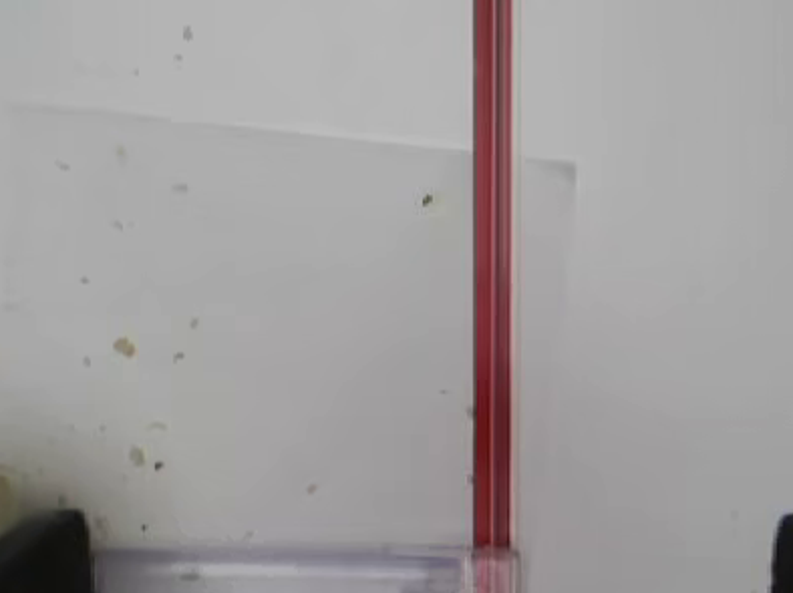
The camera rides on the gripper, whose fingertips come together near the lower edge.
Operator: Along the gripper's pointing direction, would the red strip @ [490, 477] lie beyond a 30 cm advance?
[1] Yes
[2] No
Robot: 2
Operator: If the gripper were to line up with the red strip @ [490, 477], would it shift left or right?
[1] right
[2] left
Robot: 1
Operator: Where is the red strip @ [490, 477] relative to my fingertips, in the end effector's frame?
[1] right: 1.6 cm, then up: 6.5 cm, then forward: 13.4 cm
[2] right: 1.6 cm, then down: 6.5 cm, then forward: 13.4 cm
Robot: 2
